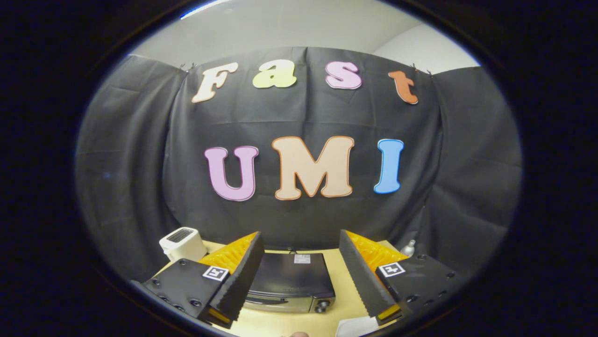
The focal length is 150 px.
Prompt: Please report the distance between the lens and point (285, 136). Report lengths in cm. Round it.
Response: 68 centimetres, roughly.

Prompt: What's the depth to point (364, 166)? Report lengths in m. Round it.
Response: The camera is 0.69 metres from point (364, 166).

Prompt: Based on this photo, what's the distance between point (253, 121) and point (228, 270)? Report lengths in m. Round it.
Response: Straight line: 0.73 metres.

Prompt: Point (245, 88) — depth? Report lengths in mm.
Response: Close to 653 millimetres.

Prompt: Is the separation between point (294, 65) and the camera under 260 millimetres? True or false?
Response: false

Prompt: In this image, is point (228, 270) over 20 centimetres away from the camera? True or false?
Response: false

